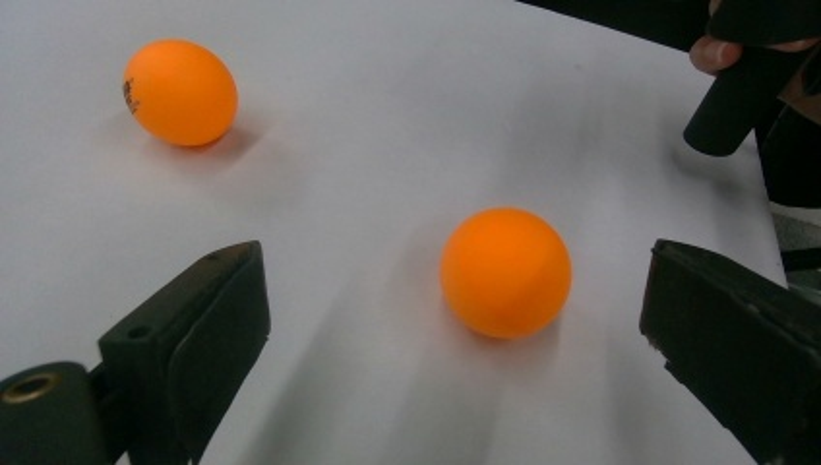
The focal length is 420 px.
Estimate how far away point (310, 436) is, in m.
0.109
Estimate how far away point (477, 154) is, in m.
0.201
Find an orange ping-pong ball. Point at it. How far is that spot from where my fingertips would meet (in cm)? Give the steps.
Where the fingertips would meet: pixel (449, 256), depth ≈ 11.2 cm
Orange ping-pong ball: pixel (506, 276), depth ≈ 11.3 cm
Ahead = object depth − fingertip depth = 11.3 − 11.2 = 0.1 cm
Right of the fingertips ≈ 1.6 cm
Down from the fingertips ≈ 0.5 cm
Total distance = √(ahead² + right² + down²) = √(0.1² + 1.6² + 0.5²) = 1.7 cm
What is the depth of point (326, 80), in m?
0.224
